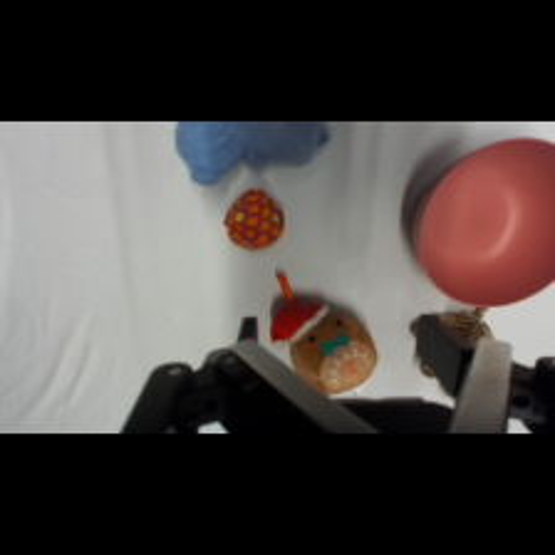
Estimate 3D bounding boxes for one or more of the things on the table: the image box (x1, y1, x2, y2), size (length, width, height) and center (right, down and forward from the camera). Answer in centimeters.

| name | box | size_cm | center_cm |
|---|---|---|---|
| gingerbread plush toy | [270, 273, 379, 396] | [14.2, 8.4, 8.3] | [4.9, 7.4, 36.9] |

